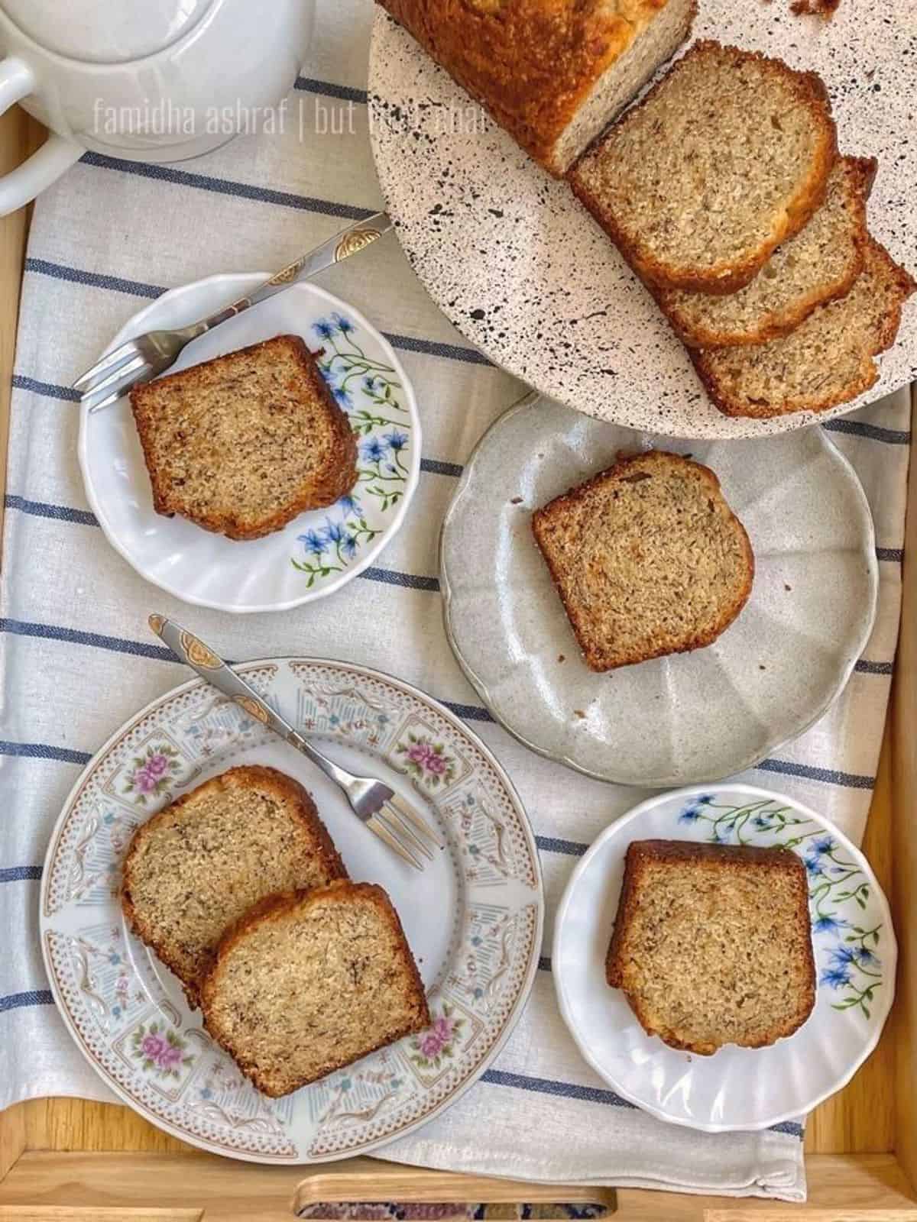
Q: For this image, determine the depth of the bread slice at (711, 169). (in m) Round it. Reply in plain English.
A: The bread slice at (711, 169) appears at a camera distance of 0.72 meters.
Q: Edge to edge, how wide is the gray stoneware plate at (675, 688)? (in m) Round it. Reply in plain English.
A: Width-wise, the gray stoneware plate at (675, 688) comes in at 0.18 meters.
Q: Width of the white plate with blue flowers at (733, 1066) please. (in m) Round it. Reply in plain English.
A: The width across the white plate with blue flowers at (733, 1066) works out to 0.14 meters.
Q: In the real world, how wide is the bread slice at (711, 169)? (in m) Round it. Reply in plain English.
A: A gripper closing on the bread slice at (711, 169) needs an opening of about 0.10 meters.
Q: how long is the thing, the fork at (171, 342)
(in m) Round it. Reply in plain English.
A: The maximum extent of the fork at (171, 342) is roughly 0.15 meters.
Q: Report the depth value at the white plate with blue flowers at (733, 1066). (in m) Round it. Reply in plain English.
A: In this image, the depth of the white plate with blue flowers at (733, 1066) is roughly 0.80 meters.
Q: How far does the camera sit from the fork at (171, 342)? (in m) Round it. Reply in plain English.
A: The fork at (171, 342) has a depth from the camera of 0.78 meters.
